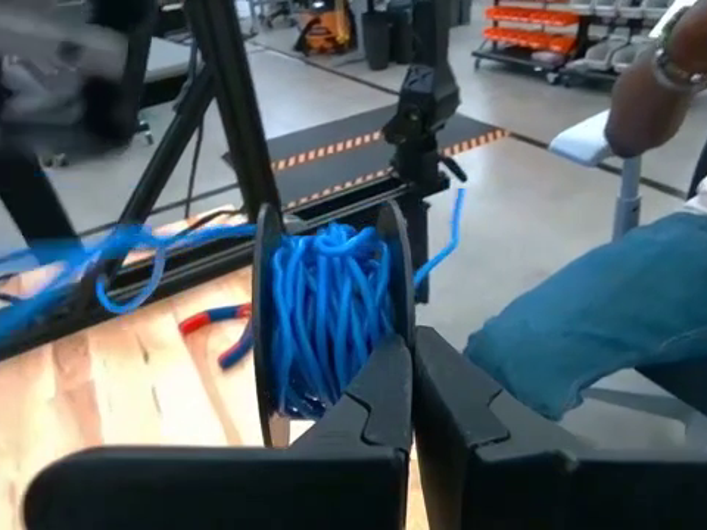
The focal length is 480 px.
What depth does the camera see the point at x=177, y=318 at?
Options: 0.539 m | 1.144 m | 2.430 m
0.539 m
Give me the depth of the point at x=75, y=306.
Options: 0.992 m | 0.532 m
0.532 m
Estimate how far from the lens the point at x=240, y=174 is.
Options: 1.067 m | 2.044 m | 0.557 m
0.557 m
